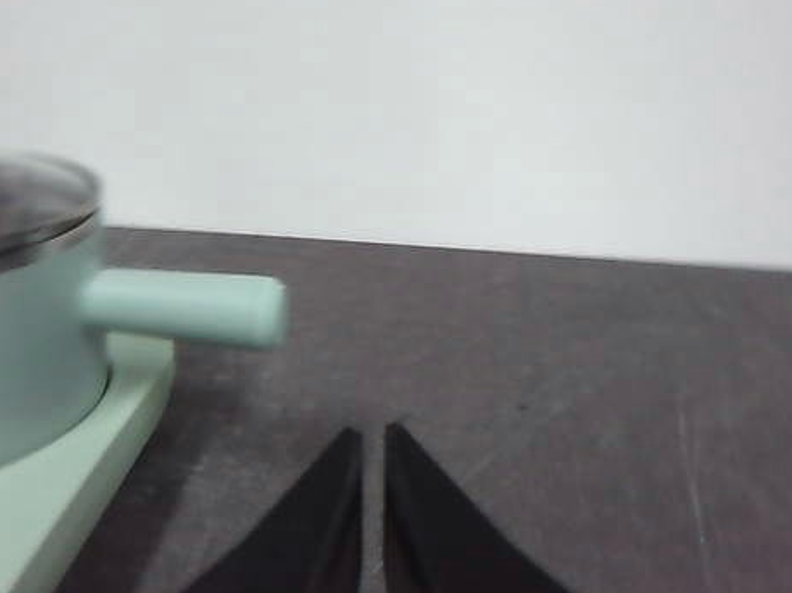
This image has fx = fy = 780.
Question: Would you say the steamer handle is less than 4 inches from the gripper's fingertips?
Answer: No

